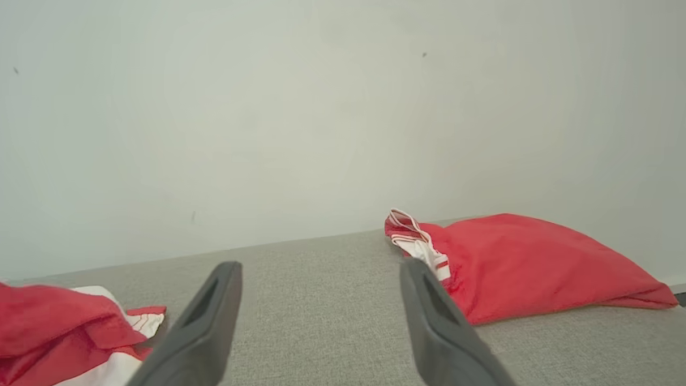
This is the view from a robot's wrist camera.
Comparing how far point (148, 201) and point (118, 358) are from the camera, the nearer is point (118, 358).
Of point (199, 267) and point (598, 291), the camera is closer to point (598, 291).
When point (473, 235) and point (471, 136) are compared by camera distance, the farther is point (471, 136).
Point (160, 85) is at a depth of 61 centimetres.
